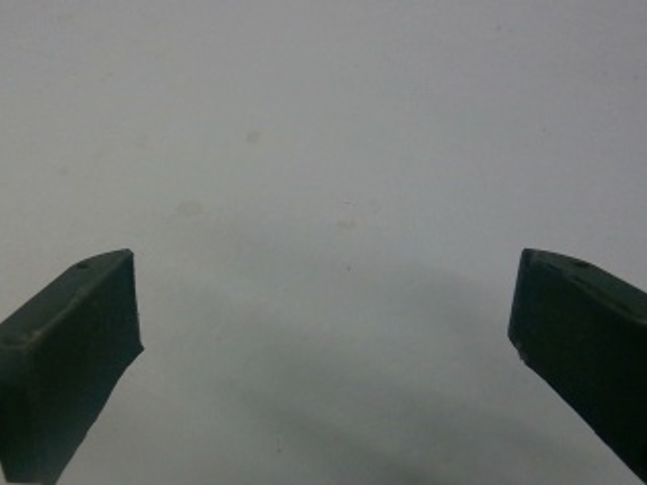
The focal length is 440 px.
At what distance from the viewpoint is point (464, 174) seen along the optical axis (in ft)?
0.548

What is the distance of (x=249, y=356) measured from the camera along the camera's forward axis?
0.126 metres

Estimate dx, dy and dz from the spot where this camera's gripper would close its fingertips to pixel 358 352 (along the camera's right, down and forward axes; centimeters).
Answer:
(1.2, 2.3, 1.5)

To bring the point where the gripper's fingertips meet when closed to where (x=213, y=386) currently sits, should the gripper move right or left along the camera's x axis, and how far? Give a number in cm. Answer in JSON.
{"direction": "left", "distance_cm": 2.9}

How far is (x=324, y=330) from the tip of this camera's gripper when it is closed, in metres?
0.025

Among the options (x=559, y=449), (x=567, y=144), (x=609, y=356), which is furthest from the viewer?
(x=567, y=144)

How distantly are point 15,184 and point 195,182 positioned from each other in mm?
75

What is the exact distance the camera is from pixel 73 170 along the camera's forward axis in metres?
0.169

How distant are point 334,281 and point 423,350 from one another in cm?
3.3

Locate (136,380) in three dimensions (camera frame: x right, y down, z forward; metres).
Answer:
(-0.054, 0.040, 0.121)

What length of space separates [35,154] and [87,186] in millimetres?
36

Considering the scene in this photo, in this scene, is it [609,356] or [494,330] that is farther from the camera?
[494,330]

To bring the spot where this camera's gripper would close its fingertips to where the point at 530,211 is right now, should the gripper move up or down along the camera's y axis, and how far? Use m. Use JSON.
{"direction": "up", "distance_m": 0.019}

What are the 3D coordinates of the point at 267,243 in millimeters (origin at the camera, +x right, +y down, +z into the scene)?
(-19, 0, 149)

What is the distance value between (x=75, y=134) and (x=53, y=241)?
0.194 feet

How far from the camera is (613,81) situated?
197 millimetres

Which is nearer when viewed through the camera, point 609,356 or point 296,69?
point 609,356

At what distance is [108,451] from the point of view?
0.110 m

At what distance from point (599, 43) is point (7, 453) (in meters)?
0.262

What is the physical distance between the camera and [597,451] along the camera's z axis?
4.47 inches

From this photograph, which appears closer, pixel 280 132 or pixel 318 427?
pixel 318 427

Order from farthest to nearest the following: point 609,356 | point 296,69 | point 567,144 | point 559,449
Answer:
1. point 296,69
2. point 567,144
3. point 559,449
4. point 609,356

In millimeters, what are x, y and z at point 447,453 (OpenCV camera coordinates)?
(31, 53, 112)

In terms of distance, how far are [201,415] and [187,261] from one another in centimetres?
5.1

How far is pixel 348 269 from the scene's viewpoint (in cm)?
14.3

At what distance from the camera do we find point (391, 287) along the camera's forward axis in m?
0.140

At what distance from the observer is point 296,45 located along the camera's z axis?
219 mm
